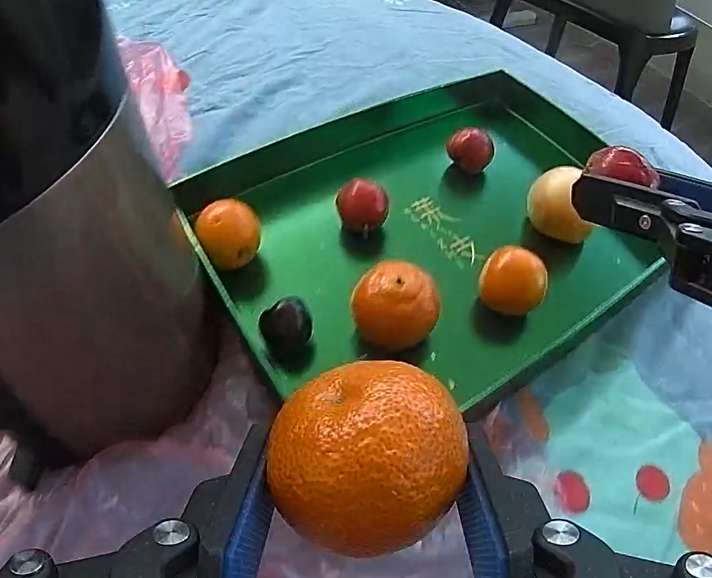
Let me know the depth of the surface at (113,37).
145 mm.
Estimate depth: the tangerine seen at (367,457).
90 mm.
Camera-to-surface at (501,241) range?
312 mm.
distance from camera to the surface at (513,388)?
244 mm.
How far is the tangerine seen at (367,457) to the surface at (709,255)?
101 mm.
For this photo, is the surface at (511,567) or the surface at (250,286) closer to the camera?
The surface at (511,567).
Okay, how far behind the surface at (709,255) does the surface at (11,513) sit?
85 mm.
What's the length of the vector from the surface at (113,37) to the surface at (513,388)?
239 mm.
